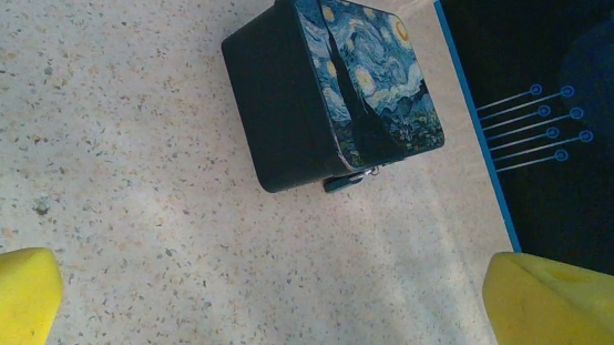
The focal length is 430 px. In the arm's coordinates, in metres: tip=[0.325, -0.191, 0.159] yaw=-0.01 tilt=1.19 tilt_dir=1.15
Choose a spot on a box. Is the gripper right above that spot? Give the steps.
Box: pixel (337, 99)
Where the gripper would land: (28, 317)
Error right in the image ≈ 0.126 m
Error up in the image ≈ 0.135 m
Image right, in the arm's axes = (cos(yaw), sin(yaw)) = (cos(-0.01), sin(-0.01)) = (1.000, -0.010)
Image up, in the arm's axes = (-sin(yaw), cos(yaw)) = (0.010, 1.000)
Move = error right × image right + error up × image up = 0.126 × (1.000, -0.010) + 0.135 × (0.010, 1.000) = (0.127, 0.134) m
Target = tip + move = (0.325, -0.191) + (0.127, 0.134) = (0.452, -0.057) m
Length of the move = √(0.127² + 0.134²) = 0.185 m
Lined up (within 0.02 m)? 0.185 ≥ 0.02, so no
